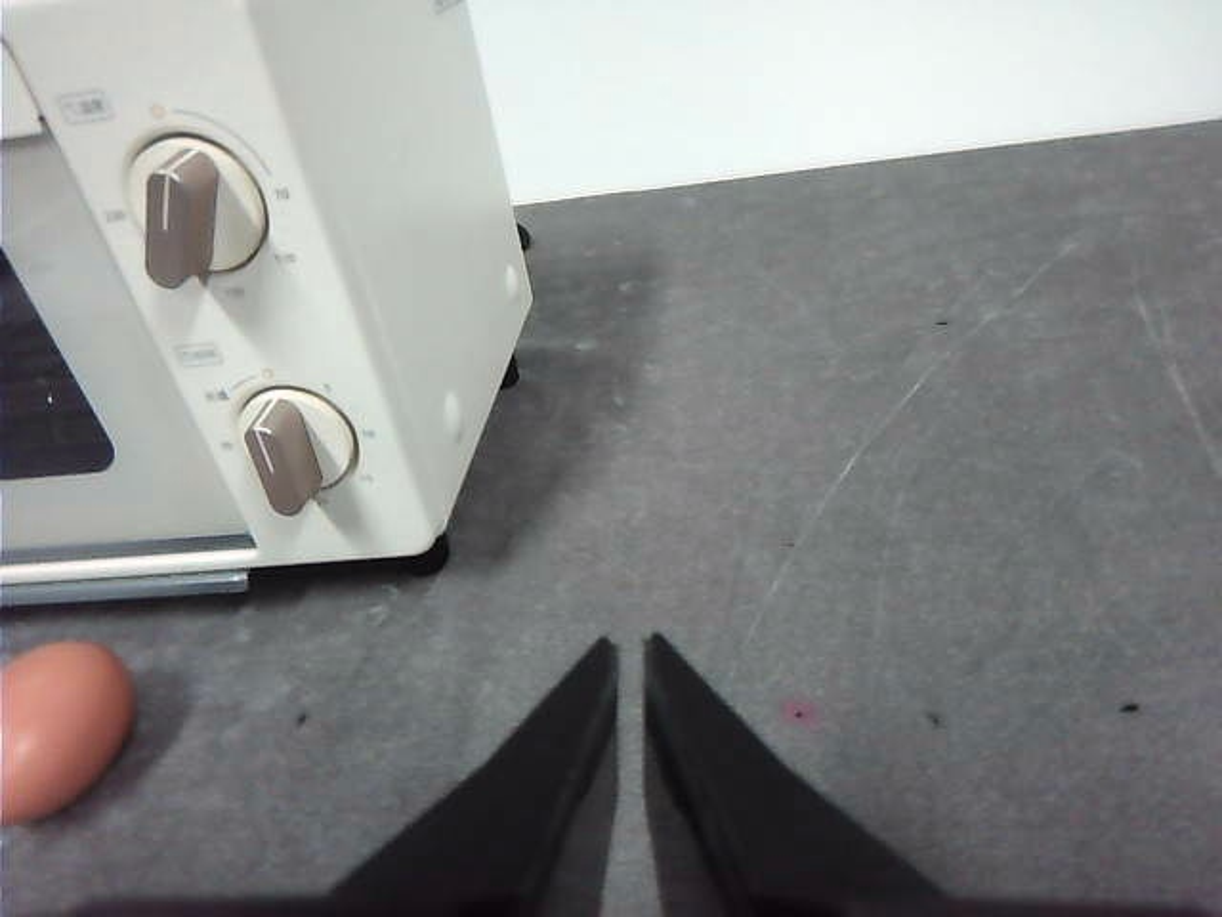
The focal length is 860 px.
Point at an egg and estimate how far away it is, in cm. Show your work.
Position in the image: (65, 692)
Edge pixels: (67, 642), (67, 803)
Apparent size = 803 - 642 = 161 px
Actual size ≈ 4.9 cm
Distance from the camera = focal length · actual size / apparent size = 860 · 4.9 / 161 = 26.2 cm
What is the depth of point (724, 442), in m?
0.378
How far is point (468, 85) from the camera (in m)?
0.369
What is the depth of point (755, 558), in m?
0.312
